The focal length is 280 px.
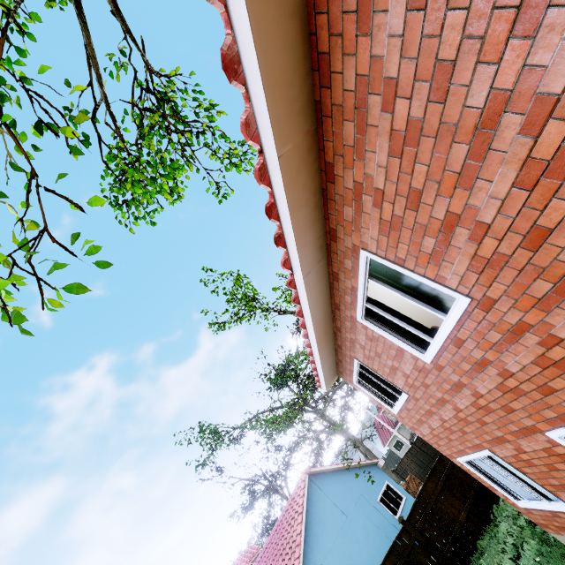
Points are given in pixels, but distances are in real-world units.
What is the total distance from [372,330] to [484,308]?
2.34m

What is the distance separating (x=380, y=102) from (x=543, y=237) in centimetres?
168

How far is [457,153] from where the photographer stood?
221 centimetres

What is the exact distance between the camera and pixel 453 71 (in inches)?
74.0

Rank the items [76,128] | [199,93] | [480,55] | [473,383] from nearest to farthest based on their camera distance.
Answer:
[480,55] → [473,383] → [76,128] → [199,93]

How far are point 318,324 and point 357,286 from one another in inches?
56.8

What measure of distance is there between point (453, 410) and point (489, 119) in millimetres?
5269

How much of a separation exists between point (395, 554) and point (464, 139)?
14.1 metres

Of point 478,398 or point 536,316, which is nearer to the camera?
point 536,316

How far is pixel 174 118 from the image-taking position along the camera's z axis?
6.90 metres

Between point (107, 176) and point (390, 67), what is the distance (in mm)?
7444

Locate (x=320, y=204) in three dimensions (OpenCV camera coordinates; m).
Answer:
(0.50, -1.02, 3.69)

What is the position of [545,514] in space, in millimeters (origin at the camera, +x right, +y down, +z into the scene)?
(5393, 4758, 5801)

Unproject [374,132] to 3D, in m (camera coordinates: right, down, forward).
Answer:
(0.83, -1.35, 2.55)

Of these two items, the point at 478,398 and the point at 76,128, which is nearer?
the point at 478,398

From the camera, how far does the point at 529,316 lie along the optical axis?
2.79 m

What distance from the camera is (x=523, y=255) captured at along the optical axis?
2408 mm

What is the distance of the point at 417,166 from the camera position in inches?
98.5

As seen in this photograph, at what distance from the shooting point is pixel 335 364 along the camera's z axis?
27.3 feet

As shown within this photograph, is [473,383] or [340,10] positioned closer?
[340,10]

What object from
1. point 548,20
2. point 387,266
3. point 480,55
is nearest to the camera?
point 548,20

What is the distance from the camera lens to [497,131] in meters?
1.94

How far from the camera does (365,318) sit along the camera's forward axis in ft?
17.2
